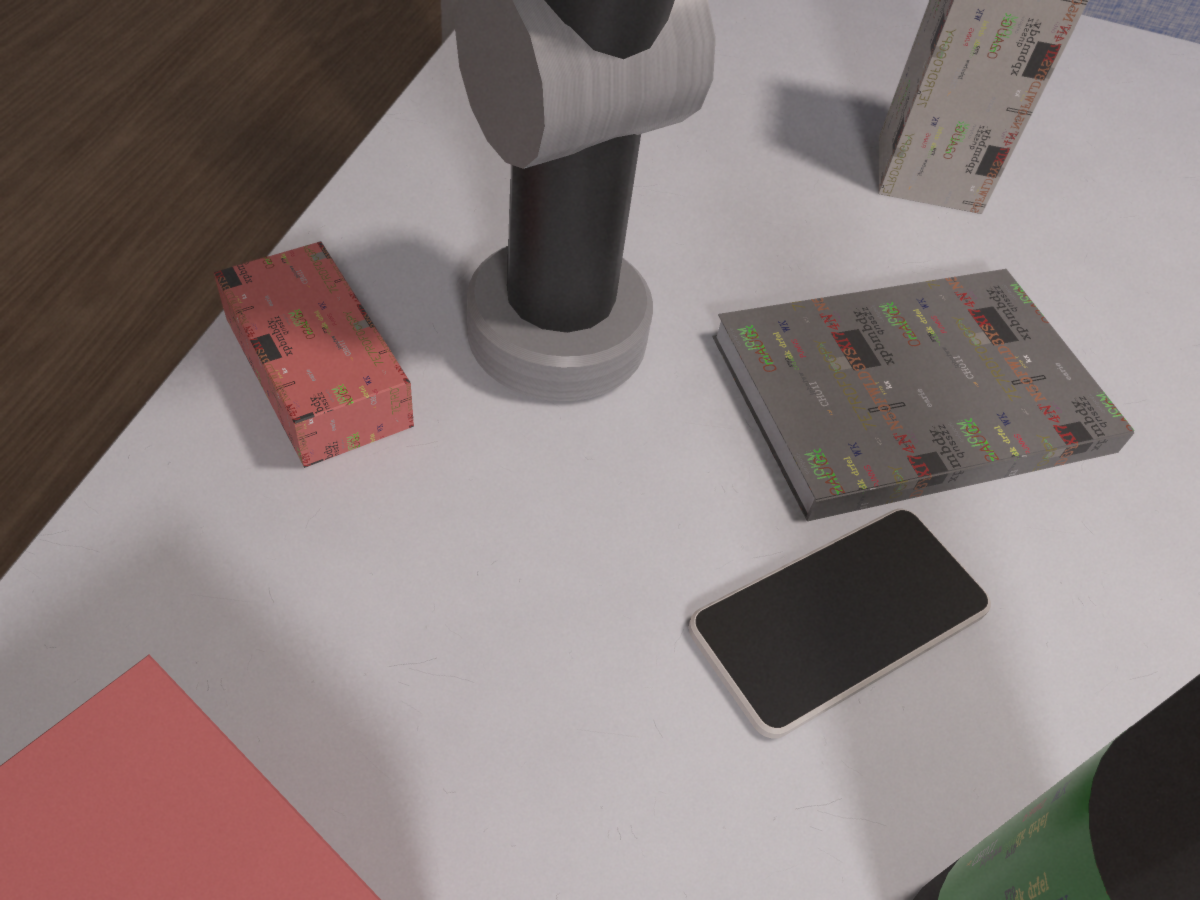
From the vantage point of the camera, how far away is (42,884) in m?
0.293

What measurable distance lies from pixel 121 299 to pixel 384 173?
4.463 feet

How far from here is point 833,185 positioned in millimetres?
689

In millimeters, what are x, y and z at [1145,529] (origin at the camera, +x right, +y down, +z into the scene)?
(289, 42, 530)

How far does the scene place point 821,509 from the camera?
19.90 inches

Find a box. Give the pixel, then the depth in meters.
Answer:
(315, 352), 0.501 meters

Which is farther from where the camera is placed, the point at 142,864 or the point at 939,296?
the point at 939,296

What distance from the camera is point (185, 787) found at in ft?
1.029

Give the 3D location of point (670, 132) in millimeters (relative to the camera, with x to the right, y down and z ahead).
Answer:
(50, -225, 709)

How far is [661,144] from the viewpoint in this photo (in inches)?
27.52

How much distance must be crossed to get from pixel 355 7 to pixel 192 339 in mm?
1158

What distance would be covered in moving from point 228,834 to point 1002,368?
0.461 m

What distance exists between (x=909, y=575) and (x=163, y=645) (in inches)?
13.63

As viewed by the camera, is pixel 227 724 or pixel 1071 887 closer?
pixel 1071 887

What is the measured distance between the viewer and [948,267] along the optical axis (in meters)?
0.647

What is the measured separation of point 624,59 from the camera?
403 millimetres

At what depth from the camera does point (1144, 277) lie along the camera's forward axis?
66.1 cm

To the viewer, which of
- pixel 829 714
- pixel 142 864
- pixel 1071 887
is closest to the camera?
pixel 1071 887
